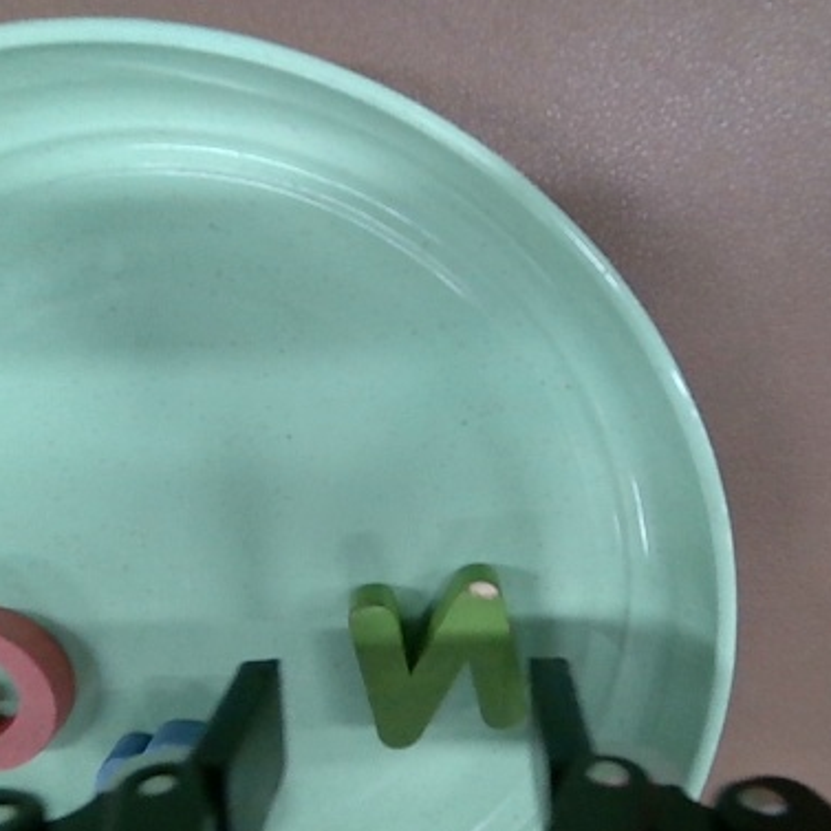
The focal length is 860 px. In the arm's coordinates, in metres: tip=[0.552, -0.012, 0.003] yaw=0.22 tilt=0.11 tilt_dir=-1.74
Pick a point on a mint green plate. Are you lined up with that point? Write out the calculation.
Mint green plate: at (162, 338)
Spot straight below the gripper: (402, 701)
Offset right in the picture: about -0.043 m
Offset up in the picture: about 0.070 m
Picture right, in the arm's axes = (cos(yaw), sin(yaw)) = (cos(0.22), sin(0.22)) = (0.976, 0.218)
Picture up, in the arm's axes = (-sin(yaw), cos(yaw)) = (-0.218, 0.976)
Move = offset right * picture right + offset up * picture up = -0.043 * (0.976, 0.218) + 0.070 * (-0.218, 0.976) = (-0.057, 0.059) m
Target = tip + move = (0.552, -0.012) + (-0.057, 0.059) = (0.495, 0.047) m
Length of the move = sqrt((-0.057)^2 + 0.059^2) = 0.082 m
Lined up (within 0.02 m)? 0.082 >= 0.02, so no
